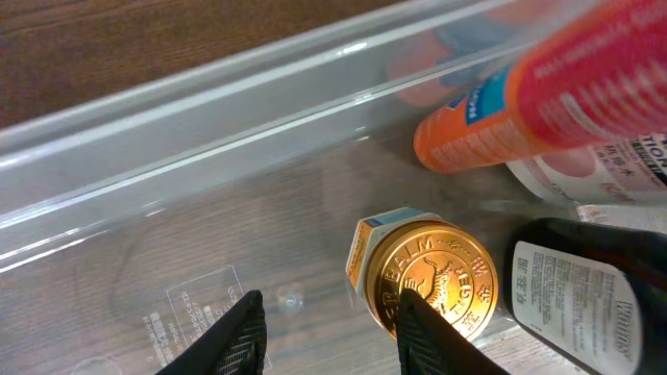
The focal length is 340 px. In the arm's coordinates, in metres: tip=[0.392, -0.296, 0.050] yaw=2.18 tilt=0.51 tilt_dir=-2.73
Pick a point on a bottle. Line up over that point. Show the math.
Bottle: at (585, 282)
Where the gripper would land: (318, 268)
Offset right in the picture ≈ 0.090 m
Offset up in the picture ≈ 0.003 m
Picture right, in the arm's axes = (cos(yaw), sin(yaw)) = (cos(2.18), sin(2.18)) = (-0.572, 0.820)
Picture up, in the arm's axes = (-sin(yaw), cos(yaw)) = (-0.820, -0.572)
Move = offset right × picture right + offset up × picture up = 0.090 × (-0.572, 0.820) + 0.003 × (-0.820, -0.572) = (-0.054, 0.072) m
New position = tip + move = (0.392, -0.296) + (-0.054, 0.072) = (0.338, -0.224) m
Length of the move = √((-0.054)² + 0.072²) = 0.090 m
Lined up before the move (within 0.02 m)? 0.090 ≥ 0.02, so no
